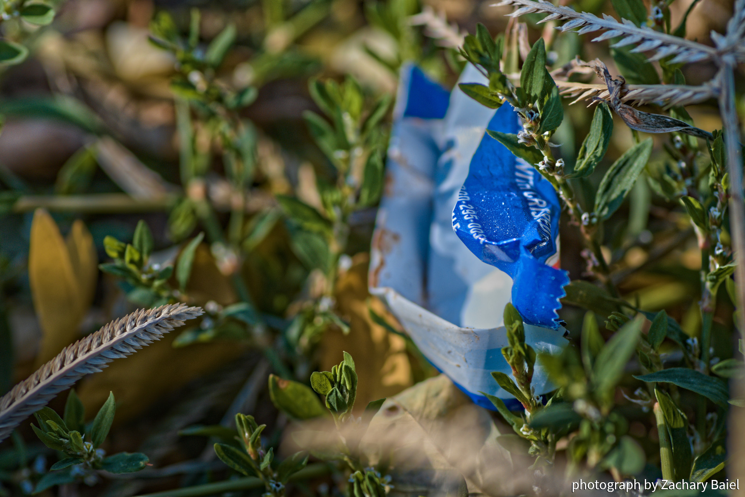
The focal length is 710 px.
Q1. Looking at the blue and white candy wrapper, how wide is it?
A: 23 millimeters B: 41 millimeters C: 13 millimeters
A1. B

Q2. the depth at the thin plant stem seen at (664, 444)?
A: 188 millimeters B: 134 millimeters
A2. B

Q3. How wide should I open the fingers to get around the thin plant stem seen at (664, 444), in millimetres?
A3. 2 millimeters

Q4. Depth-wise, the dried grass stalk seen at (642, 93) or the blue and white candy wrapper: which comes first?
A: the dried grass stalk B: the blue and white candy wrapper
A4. A

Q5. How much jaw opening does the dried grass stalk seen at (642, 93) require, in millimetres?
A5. 3 millimeters

